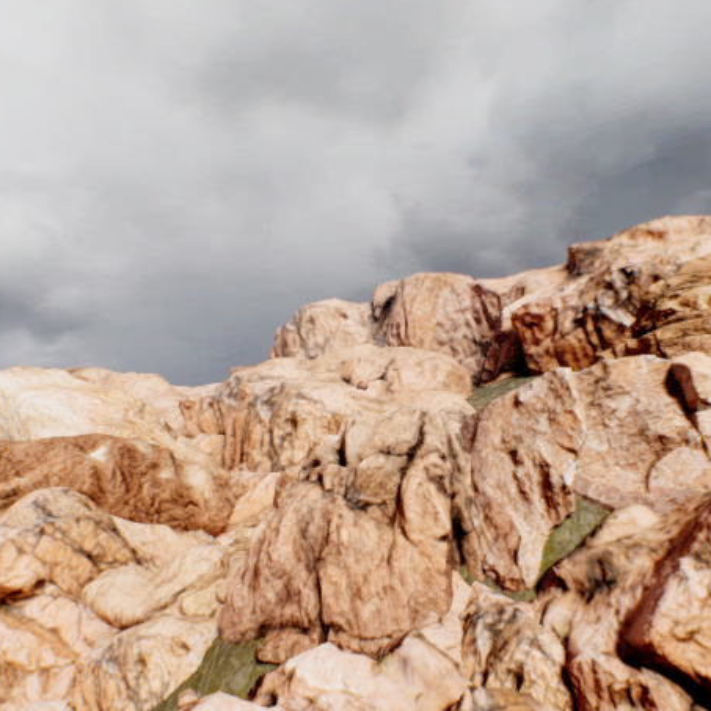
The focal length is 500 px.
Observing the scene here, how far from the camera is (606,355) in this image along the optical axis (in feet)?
80.0

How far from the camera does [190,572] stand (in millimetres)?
32900

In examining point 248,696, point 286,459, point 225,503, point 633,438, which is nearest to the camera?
point 248,696

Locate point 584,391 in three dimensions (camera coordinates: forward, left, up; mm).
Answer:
(21881, -10345, -1702)

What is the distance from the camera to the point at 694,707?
436 inches

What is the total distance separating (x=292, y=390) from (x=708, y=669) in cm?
6249

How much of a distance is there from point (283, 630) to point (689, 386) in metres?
19.1

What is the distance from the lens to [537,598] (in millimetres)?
16797

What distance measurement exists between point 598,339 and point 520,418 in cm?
5450

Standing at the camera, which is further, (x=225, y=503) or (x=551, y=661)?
(x=225, y=503)

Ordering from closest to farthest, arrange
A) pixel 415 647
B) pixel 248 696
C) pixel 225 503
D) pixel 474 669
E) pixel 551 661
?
pixel 551 661 → pixel 474 669 → pixel 415 647 → pixel 248 696 → pixel 225 503

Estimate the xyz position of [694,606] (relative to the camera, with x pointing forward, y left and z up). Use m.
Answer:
(11.51, -8.47, -6.28)

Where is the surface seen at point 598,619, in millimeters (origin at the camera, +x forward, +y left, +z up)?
(13976, -7306, -7930)

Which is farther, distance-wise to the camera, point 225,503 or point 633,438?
point 225,503

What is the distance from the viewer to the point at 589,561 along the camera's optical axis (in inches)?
625

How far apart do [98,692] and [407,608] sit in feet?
52.3

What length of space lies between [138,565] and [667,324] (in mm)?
36142

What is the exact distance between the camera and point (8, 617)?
101 feet

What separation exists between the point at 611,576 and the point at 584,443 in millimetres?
6471

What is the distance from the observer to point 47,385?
55827 mm

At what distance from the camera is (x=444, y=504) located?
19328 millimetres

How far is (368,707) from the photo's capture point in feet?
49.0

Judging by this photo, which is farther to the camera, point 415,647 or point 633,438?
point 633,438
